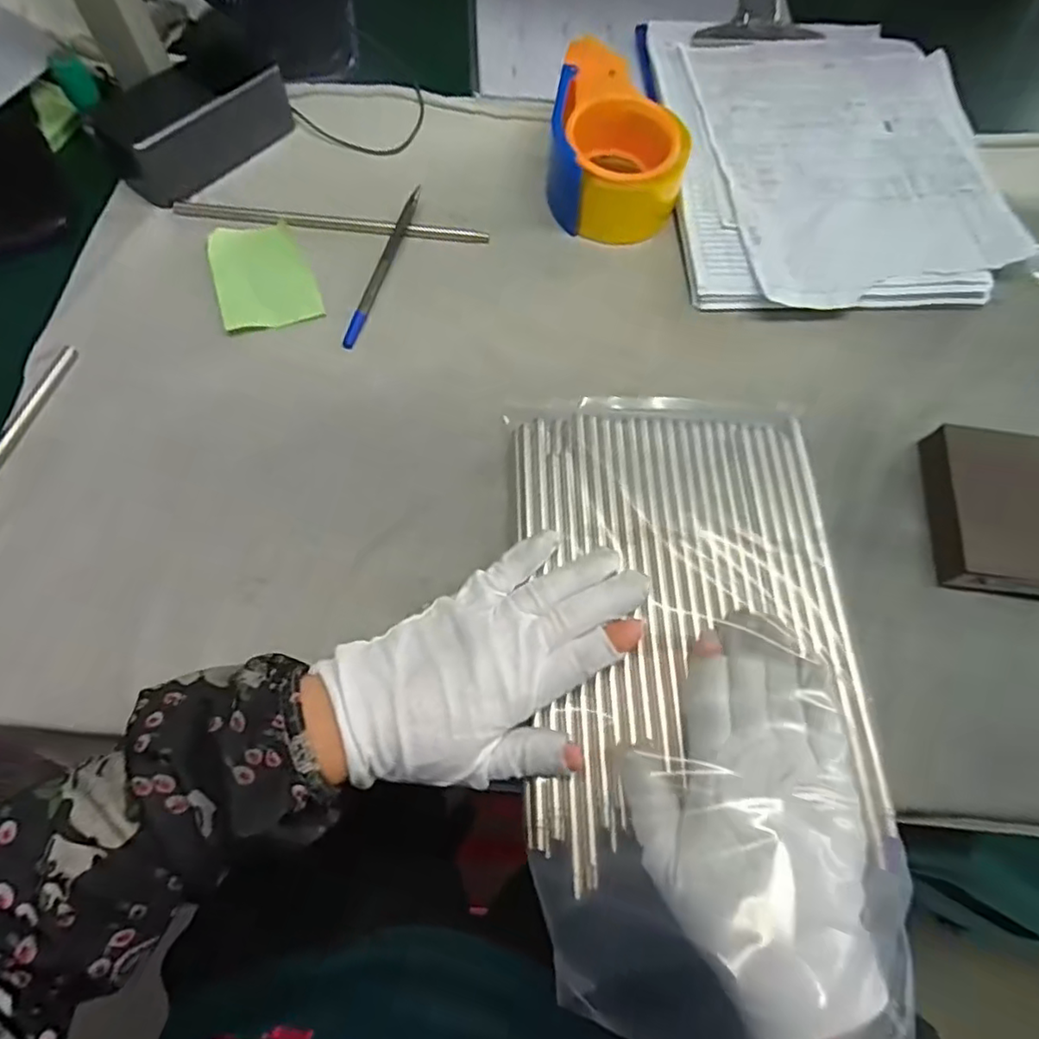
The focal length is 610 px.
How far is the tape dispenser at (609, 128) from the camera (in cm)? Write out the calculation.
Edges: (595, 37), (595, 242)
Real size across the line of sight: about 14.9 cm
Size in pixels = 242 - 37 = 205 px
Depth = focal length * real size / size in pixels = 610 * 14.9 / 205 = 44.3 cm
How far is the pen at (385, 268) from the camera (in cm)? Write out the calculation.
Edges: (419, 187), (345, 350)
Real size across the line of sight: about 12.4 cm
Size in pixels = sqrt((419 - 345)^2 + (350 - 187)^2) = 179 px
Depth = focal length * real size / size in pixels = 610 * 12.4 / 179 = 42.3 cm
